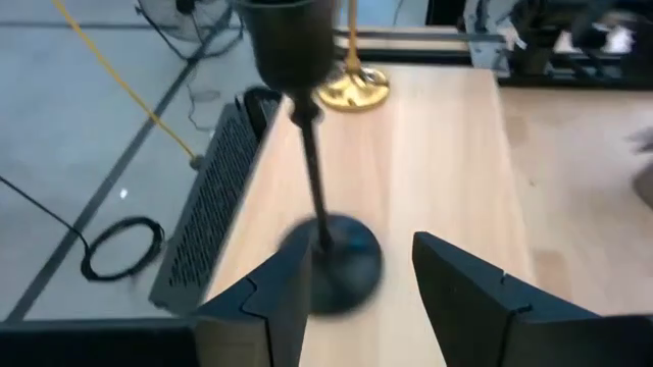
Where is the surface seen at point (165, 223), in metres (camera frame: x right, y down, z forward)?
(-0.719, 0.163, 1.446)

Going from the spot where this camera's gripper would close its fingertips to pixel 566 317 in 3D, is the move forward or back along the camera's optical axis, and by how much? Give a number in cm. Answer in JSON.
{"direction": "back", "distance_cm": 5.5}

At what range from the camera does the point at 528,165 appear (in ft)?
1.39

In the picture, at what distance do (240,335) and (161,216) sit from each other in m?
1.61

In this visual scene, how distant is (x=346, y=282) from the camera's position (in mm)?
192

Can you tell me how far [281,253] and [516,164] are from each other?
0.43m

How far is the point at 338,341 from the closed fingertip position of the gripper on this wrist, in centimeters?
9.9

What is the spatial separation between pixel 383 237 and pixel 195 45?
2.50 metres

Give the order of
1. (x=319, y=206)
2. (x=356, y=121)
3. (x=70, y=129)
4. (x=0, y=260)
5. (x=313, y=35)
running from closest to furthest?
(x=313, y=35) < (x=319, y=206) < (x=356, y=121) < (x=0, y=260) < (x=70, y=129)

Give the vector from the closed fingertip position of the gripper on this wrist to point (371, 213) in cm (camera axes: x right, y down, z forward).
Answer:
(1.9, 0.0, 12.1)

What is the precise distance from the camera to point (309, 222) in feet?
0.73

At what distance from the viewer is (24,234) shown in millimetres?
1476

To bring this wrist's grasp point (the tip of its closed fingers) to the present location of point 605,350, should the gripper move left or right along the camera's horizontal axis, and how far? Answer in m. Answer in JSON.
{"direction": "right", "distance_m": 0.024}

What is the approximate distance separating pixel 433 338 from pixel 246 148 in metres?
0.76

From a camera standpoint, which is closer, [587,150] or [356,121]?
[356,121]

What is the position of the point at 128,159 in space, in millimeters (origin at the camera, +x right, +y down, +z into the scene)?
(-1048, -142, 1707)

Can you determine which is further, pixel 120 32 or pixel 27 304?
pixel 120 32

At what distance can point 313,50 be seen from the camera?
88mm

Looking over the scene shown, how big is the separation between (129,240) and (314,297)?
1434 mm

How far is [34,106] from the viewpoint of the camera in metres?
2.04

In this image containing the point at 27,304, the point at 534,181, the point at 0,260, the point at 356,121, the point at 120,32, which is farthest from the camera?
the point at 120,32

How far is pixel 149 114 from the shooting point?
1827 millimetres

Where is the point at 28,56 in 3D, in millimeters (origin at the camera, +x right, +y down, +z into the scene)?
(-2197, -950, 2387)

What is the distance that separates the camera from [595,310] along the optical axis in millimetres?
316

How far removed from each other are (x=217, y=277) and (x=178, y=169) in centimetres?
158.1

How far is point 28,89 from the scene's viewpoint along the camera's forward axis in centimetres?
215.7

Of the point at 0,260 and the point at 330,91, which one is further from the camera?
the point at 0,260
